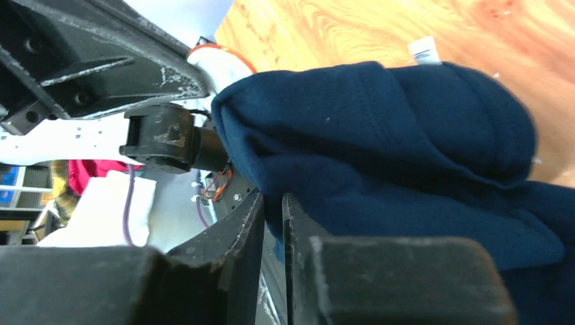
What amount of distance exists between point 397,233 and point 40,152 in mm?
443

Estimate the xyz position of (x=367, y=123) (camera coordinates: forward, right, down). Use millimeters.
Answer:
(142, 41, -18)

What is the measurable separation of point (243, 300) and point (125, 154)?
326 millimetres

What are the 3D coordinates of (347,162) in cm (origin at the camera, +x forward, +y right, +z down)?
(15.4, 3.3, 0.1)

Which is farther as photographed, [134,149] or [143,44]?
[134,149]

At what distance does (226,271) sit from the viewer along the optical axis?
63 mm

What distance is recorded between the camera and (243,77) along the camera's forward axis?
0.429 feet

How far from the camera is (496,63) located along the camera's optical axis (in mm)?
225

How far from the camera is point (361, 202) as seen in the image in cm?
14.8

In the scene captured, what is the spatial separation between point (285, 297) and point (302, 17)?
363mm

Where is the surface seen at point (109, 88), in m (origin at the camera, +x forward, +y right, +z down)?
(0.150, -0.091, -0.038)

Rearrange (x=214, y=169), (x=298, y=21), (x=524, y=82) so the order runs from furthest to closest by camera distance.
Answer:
(x=214, y=169) > (x=298, y=21) > (x=524, y=82)

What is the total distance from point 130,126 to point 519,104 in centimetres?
37.9

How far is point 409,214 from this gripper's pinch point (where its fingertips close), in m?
0.072

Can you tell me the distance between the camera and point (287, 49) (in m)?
0.410

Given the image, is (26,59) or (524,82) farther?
(524,82)

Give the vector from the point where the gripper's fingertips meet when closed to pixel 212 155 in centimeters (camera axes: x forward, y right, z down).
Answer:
(26.8, -9.7, -2.6)

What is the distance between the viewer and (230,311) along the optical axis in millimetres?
67

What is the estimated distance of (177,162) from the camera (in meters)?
0.371

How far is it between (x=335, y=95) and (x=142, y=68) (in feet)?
0.302

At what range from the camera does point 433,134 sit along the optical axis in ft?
0.499

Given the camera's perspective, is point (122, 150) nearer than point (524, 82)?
No

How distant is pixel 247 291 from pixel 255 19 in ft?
1.582

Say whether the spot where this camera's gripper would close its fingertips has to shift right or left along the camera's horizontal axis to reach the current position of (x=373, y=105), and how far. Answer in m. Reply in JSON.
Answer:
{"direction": "right", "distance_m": 0.049}

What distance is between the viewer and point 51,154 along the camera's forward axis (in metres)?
0.376

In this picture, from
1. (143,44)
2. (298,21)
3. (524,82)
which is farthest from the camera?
(298,21)

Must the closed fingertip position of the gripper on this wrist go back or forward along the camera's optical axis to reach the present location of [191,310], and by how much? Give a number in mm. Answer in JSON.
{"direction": "back", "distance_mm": 99}
